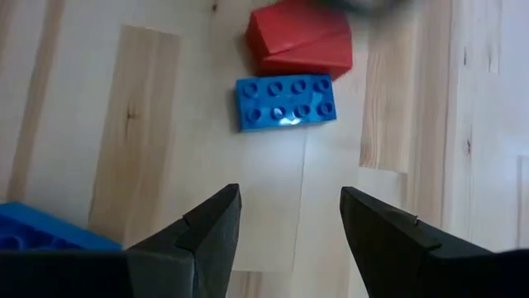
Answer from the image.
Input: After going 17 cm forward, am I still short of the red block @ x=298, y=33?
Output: nope
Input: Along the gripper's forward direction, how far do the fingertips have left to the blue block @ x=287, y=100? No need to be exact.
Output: about 0.08 m
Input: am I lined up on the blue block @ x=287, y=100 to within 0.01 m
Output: nope
